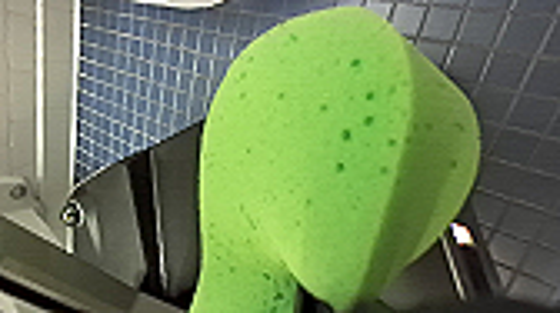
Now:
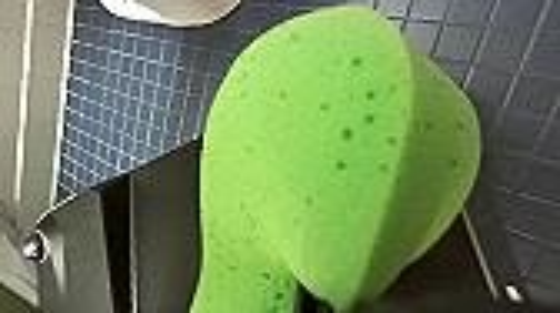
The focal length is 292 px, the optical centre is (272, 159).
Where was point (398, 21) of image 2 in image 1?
[387, 5]
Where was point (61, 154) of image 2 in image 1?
[77, 134]
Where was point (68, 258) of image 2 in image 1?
[101, 221]
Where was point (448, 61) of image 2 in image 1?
[432, 41]
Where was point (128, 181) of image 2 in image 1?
[148, 156]
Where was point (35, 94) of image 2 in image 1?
[49, 77]
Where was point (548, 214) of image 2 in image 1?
[514, 176]
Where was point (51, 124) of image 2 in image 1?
[66, 105]
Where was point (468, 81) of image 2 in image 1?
[448, 63]
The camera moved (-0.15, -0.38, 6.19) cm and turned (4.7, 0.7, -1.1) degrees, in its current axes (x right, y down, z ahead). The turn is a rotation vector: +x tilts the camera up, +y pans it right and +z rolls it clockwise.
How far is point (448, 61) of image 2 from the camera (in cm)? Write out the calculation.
Same point in image 1: (432, 41)
Lens distortion: small
With the camera's turn undone = (432, 41) rotated by (-4.7, -0.7, 1.1) degrees = (425, 72)
Parallax in x = 425 − 448 = -23 px
Pixels from centre = 425 − 272 = 153 px
Depth = (focal length × move right − pixels from centre × move ahead) / parallax = (292 × (-0.15) − 153 × 6.19) / (-23) = (-43.8 − 947.07) / (-23) = -990.87 / (-23) = 43.1 cm
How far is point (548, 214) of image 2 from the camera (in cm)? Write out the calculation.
Same point in image 1: (514, 176)
Lens distortion: small
With the camera's turn undone = (514, 176) rotated by (-4.7, -0.7, 1.1) degrees = (510, 205)
Parallax in x = 510 − 548 = -38 px
Pixels from centre = 510 − 272 = 238 px
Depth = (focal length × move right − pixels from centre × move ahead) / parallax = (292 × (-0.15) − 238 × 6.19) / (-38) = (-43.8 − 1473.22) / (-38) = -1517.02 / (-38) = 39.9 cm
